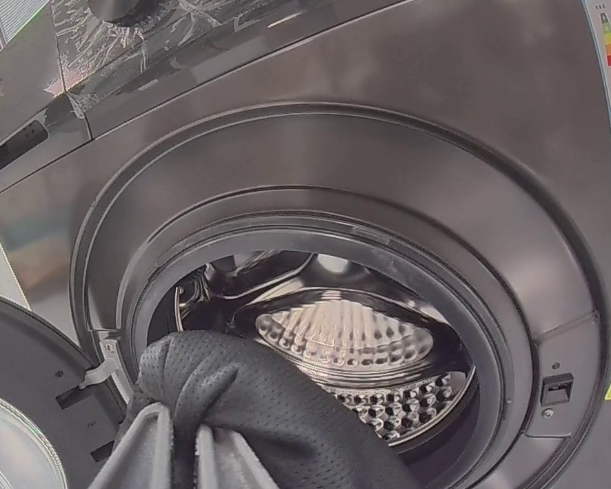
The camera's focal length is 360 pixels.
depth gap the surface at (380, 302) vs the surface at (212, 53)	0.389 m.
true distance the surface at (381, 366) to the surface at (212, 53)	0.557 m.
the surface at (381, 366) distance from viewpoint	0.610 m.
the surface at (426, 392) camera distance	0.560 m.
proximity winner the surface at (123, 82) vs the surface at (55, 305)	The surface at (123, 82).
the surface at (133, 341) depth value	0.309 m.
